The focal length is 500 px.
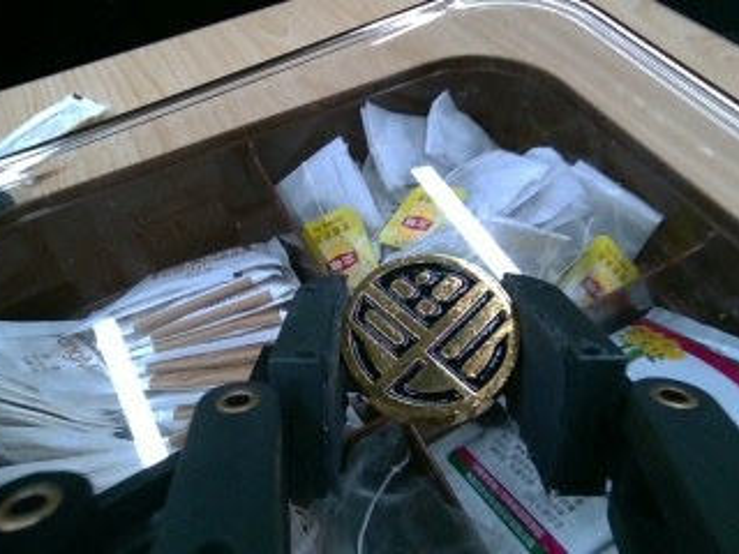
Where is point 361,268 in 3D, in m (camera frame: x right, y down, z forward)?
(-0.003, -0.003, 0.189)

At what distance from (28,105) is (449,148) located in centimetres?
28.1

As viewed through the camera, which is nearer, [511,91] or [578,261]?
[578,261]

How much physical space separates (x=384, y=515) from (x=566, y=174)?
0.137 m

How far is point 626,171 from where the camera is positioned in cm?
18.8

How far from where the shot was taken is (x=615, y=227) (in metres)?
0.184

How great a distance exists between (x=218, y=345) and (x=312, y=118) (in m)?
0.100

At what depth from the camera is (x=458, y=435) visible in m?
0.172

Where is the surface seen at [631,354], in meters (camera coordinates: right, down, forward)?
(0.087, 0.026, 0.163)

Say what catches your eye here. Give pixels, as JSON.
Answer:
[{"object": "transparent lid", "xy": [700, 139]}]

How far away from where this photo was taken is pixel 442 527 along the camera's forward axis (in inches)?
4.62

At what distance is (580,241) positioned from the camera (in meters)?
0.180

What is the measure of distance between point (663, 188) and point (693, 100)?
16.3cm

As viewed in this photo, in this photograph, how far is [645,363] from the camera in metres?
0.159

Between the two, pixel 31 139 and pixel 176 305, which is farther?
pixel 31 139

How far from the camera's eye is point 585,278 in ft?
0.568

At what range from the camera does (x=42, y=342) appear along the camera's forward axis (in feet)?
0.583

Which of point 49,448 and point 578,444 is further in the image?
point 49,448
